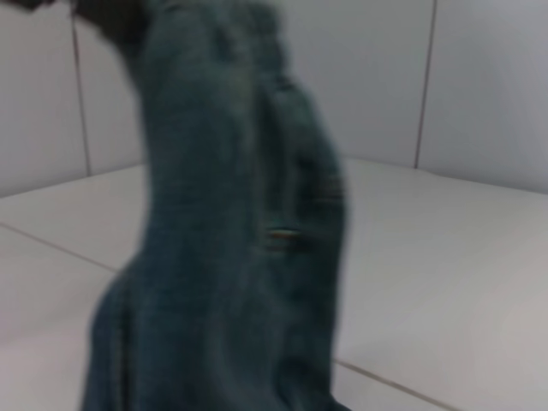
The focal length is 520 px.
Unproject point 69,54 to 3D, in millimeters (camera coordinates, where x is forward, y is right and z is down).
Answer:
(694, -278, -202)

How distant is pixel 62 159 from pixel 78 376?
17.77 inches

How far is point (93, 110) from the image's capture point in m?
0.744

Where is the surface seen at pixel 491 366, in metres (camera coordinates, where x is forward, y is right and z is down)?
(0.365, 0.147, 0.111)

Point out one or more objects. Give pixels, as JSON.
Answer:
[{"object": "hanging shorts", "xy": [232, 258]}]

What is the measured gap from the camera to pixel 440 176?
0.822 metres

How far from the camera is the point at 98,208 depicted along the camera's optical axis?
666 millimetres

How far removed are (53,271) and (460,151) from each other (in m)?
0.600

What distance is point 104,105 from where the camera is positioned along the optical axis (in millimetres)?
755

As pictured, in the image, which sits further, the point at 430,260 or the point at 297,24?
the point at 297,24

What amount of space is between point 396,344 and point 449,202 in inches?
15.12

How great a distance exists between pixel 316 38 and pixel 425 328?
1.938 feet

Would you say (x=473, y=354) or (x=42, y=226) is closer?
(x=473, y=354)

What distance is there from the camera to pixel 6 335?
0.392m

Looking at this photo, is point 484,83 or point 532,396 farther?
point 484,83

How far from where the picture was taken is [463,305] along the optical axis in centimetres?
44.8

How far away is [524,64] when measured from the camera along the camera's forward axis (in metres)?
0.725

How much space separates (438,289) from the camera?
472 millimetres
